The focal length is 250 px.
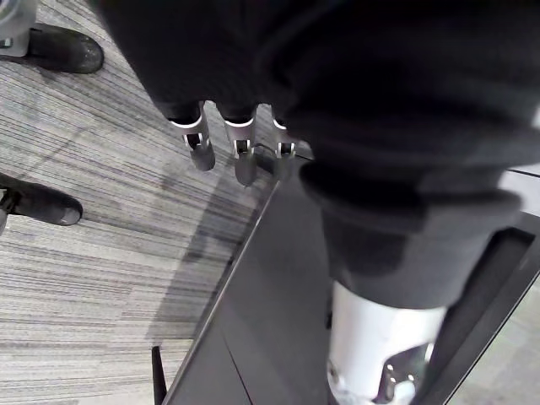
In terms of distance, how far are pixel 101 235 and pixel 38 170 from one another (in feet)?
0.57

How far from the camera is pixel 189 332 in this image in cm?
82.0

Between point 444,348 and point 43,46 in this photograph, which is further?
point 43,46

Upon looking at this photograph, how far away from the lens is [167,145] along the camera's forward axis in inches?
22.65

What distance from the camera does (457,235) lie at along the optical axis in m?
0.05

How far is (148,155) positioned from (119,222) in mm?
169

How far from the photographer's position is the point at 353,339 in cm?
7.0

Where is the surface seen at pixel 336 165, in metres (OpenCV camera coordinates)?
(0.014, -0.011, 0.061)

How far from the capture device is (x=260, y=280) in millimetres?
430

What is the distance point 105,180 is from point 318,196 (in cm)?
61.0

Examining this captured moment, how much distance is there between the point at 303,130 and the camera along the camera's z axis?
0.06 meters

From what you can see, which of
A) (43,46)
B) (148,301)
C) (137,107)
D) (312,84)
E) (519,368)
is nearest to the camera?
(312,84)

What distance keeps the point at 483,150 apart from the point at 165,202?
2.140 feet

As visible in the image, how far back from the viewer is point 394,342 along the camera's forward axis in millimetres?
67

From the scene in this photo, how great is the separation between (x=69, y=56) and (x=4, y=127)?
0.558 ft

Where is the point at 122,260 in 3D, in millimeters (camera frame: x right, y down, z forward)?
(-377, 122, 624)

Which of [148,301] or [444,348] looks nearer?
[444,348]

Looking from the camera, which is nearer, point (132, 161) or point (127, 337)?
point (132, 161)

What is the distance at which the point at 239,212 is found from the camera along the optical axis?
2.435ft

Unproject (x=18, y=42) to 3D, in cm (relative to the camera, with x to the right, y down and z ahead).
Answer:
(-39.0, -25.2, 37.4)

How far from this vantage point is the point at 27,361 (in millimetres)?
595

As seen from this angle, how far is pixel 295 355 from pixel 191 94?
346mm

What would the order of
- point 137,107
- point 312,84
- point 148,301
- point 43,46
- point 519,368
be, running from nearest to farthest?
point 312,84, point 519,368, point 43,46, point 137,107, point 148,301
